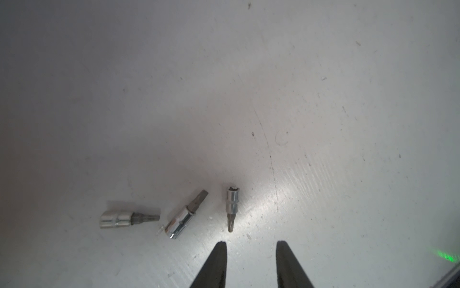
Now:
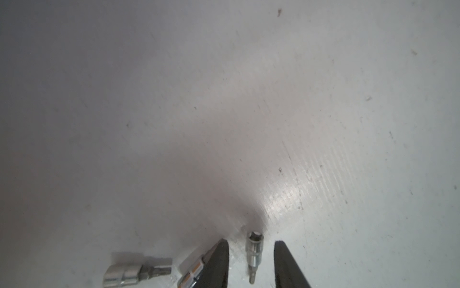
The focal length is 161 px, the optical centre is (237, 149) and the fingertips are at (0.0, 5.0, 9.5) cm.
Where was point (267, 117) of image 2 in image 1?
[241, 90]
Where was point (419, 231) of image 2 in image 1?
[372, 193]
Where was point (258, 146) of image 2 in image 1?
[234, 113]
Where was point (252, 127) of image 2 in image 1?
[229, 97]
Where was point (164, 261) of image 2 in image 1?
[153, 209]
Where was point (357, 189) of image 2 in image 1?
[318, 153]
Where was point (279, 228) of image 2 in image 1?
[254, 185]
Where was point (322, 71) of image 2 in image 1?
[285, 54]
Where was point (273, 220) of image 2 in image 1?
[248, 178]
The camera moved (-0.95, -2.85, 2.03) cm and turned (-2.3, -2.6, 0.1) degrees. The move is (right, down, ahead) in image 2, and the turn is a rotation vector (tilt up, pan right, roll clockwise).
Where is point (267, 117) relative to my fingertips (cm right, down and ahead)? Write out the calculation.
In image 1: (241, 90)
Lens distortion: small
With the camera's turn undone = (241, 90) rotated by (2.3, 2.6, -0.1) degrees = (248, 82)
Disparity in y = 82 − 117 = -35 px
Pixels from centre = 82 − 149 = -67 px
Depth = (focal length × move down − pixels from centre × move ahead) / disparity = (161 × (-2.85) − (-67) × 2.03) / (-35) = (-458.85 − (-136.01)) / (-35) = -322.84 / (-35) = 9.2 cm
Right of the camera = (x − centre x) × depth / focal length = (267 − 237) × 9.2 / 161 = 1.7 cm
Down from the camera = (y − centre y) × depth / focal length = (117 − 149) × 9.2 / 161 = -1.8 cm
Offset = (right, down, depth) − fingertips = (1.7, -1.8, 9.2) − (0.0, 5.0, 9.5) = (1.7, -6.8, -0.3) cm
Would the fingertips close on that exact spot? no
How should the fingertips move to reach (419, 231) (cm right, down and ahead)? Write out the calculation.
In image 1: (372, 193)
Lens distortion: small
With the camera's turn undone = (372, 193) rotated by (2.3, 2.6, -0.1) degrees = (384, 188)
Disparity in y = 188 − 231 = -43 px
Pixels from centre = 188 − 149 = 39 px
Depth = (focal length × move down − pixels from centre × move ahead) / disparity = (161 × (-2.85) − 39 × 2.03) / (-43) = (-458.85 − 79.17) / (-43) = -538.02 / (-43) = 12.5 cm
Right of the camera ≈ 14.2 cm
Down from the camera ≈ 6.0 cm
Offset = (right, down, depth) − fingertips = (14.2, 6.0, 12.5) − (0.0, 5.0, 9.5) = (14.2, 1.0, 3.0) cm
Would the fingertips close on that exact spot? no
